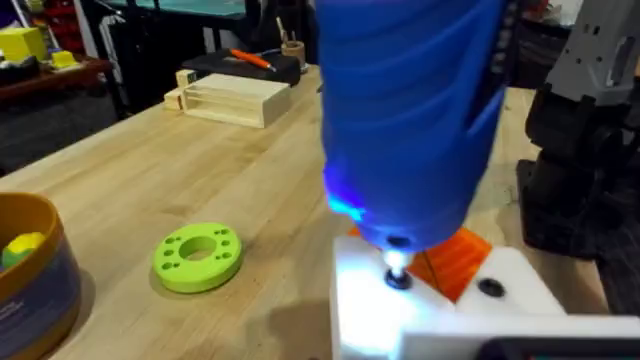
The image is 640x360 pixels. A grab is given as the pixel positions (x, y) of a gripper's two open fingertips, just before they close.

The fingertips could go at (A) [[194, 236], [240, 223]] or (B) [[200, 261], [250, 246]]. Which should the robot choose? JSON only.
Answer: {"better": "B", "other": "finger_hits_object"}

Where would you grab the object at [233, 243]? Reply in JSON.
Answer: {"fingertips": [[181, 312], [204, 256]]}

